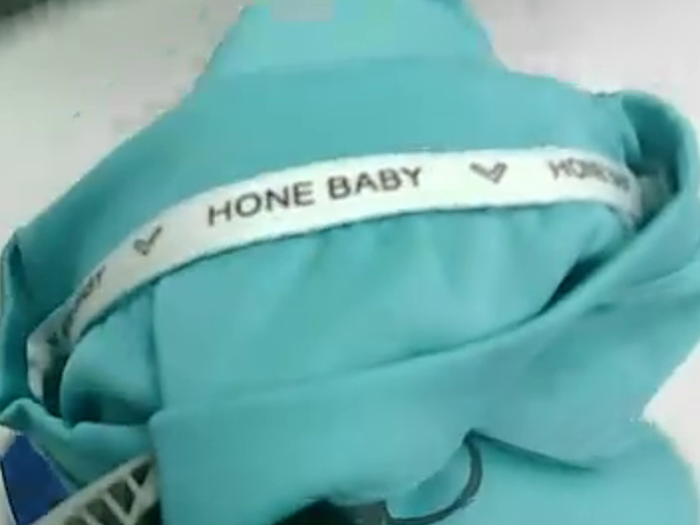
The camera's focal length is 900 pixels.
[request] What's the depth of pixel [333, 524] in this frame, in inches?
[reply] Close to 4.5 in.
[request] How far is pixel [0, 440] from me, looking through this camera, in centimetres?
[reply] Its depth is about 40.8 cm.
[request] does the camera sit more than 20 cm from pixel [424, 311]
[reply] no
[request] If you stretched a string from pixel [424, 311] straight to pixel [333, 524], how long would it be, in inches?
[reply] 1.2 in or so.
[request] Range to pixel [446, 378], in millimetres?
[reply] I'd say 119 mm.
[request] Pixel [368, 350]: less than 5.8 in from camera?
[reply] yes
